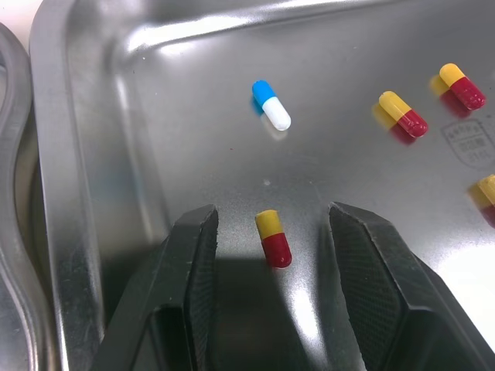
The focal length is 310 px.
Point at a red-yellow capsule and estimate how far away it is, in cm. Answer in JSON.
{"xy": [396, 107], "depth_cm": 12.3}
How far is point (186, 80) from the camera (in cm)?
12.7
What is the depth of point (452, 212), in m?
0.11
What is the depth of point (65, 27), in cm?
10.7
